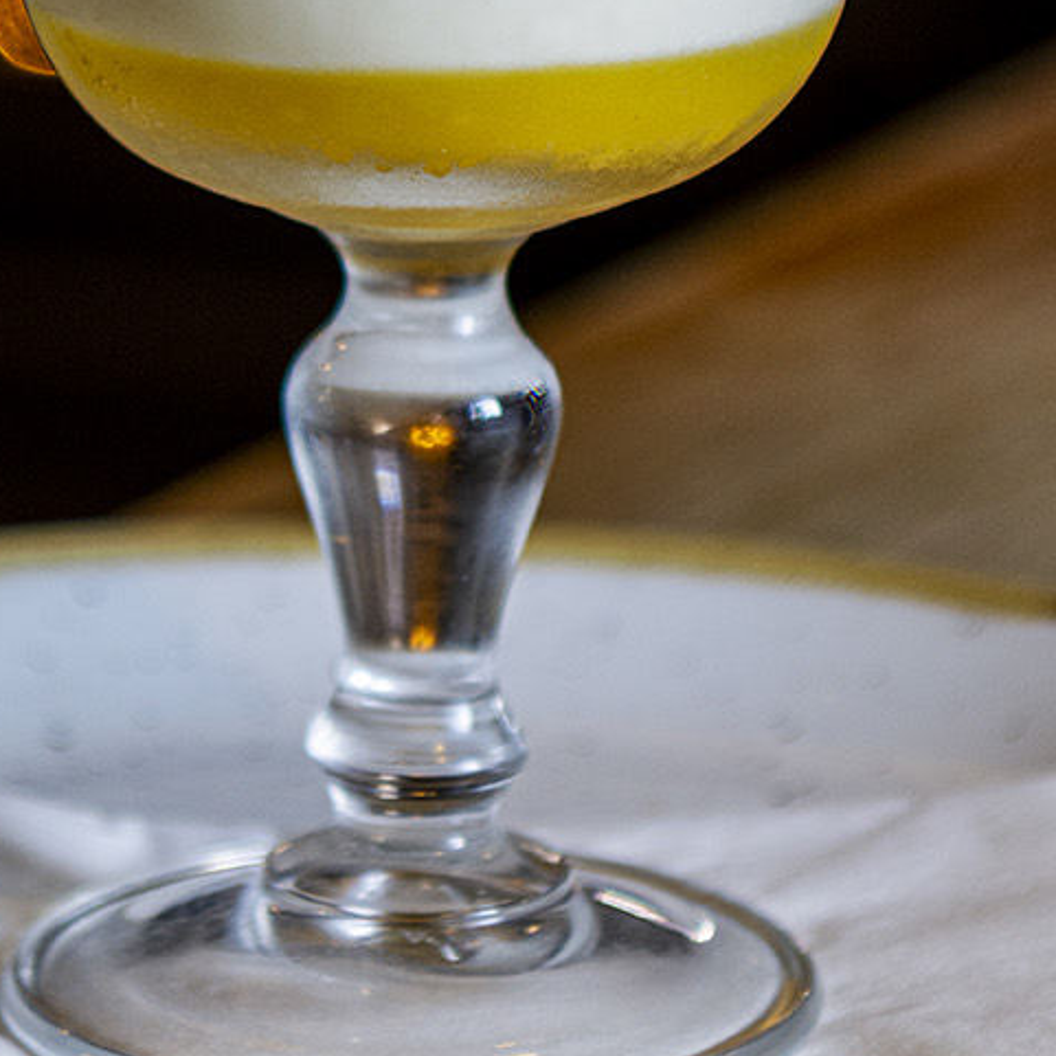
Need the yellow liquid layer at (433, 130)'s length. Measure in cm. 6.0
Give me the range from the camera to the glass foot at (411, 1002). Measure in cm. 47.6
